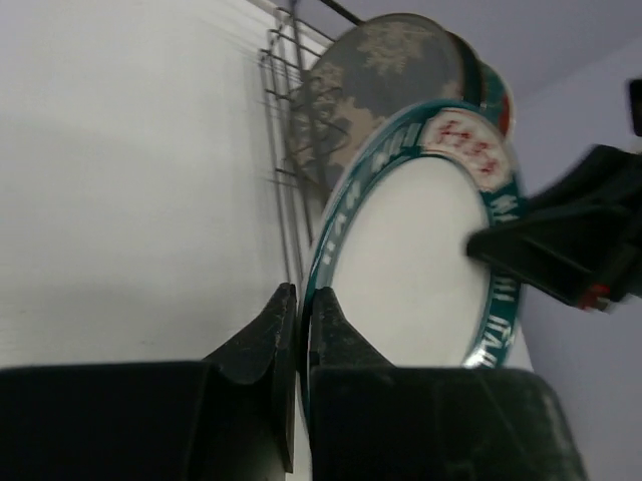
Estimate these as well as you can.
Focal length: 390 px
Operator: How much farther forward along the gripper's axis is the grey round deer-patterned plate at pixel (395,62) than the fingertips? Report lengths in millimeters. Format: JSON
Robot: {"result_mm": 343}
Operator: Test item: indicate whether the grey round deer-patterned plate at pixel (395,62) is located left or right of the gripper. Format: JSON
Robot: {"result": "right"}
